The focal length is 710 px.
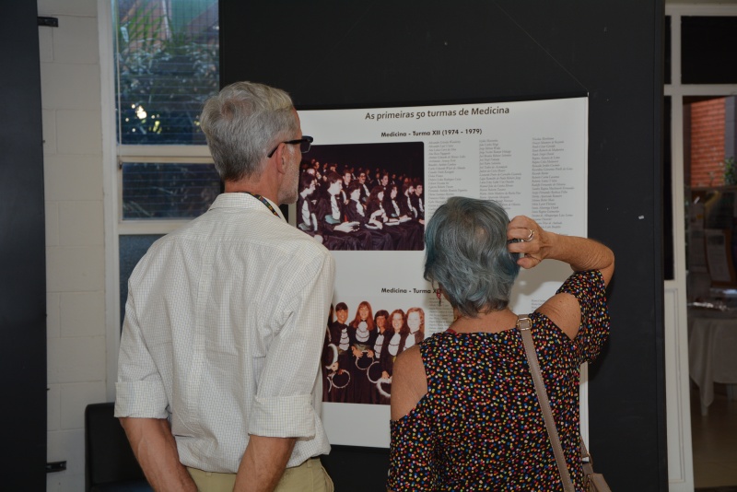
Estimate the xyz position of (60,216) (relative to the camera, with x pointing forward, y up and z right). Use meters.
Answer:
(3.47, 0.14, -1.51)

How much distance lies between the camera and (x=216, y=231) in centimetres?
157

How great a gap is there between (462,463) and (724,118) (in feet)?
25.8

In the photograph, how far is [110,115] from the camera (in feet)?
11.6

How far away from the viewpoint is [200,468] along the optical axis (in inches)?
64.1

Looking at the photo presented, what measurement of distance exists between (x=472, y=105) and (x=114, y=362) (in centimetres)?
224

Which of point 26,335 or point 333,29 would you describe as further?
point 26,335

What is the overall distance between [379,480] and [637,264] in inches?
48.3

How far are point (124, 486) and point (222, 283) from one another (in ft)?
7.11

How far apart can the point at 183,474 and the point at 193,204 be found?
91.2 inches

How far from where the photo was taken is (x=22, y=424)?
320 cm

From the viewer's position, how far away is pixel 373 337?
2621 mm

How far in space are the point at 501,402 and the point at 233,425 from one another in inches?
23.1

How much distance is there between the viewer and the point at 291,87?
8.84ft

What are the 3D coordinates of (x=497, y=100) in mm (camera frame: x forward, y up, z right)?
(2469, 506, 452)

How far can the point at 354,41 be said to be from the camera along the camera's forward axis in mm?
2627

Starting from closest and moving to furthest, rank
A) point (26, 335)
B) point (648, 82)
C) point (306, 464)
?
point (306, 464)
point (648, 82)
point (26, 335)

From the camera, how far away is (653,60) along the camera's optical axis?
239 centimetres

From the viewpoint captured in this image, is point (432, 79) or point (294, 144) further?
point (432, 79)

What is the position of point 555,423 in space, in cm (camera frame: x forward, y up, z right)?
(149, -37, 40)

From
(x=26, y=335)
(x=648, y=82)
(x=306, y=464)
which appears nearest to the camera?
(x=306, y=464)

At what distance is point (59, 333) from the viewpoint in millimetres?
3498

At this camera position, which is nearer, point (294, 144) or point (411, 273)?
point (294, 144)
